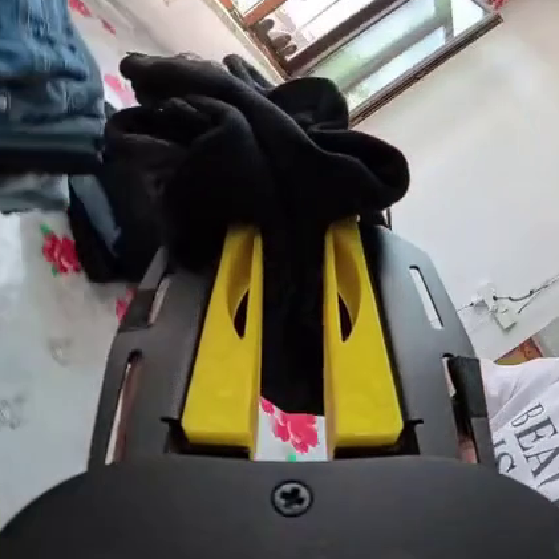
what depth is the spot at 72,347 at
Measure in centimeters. Roughly 52.0 cm from the viewpoint.
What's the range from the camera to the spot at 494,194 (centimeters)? 241.9 cm from the camera.
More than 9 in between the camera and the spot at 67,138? Yes
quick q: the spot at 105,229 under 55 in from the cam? Yes
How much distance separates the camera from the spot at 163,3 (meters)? Its depth is about 1.566 m.
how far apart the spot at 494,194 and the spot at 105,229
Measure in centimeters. Around 266.9 cm.
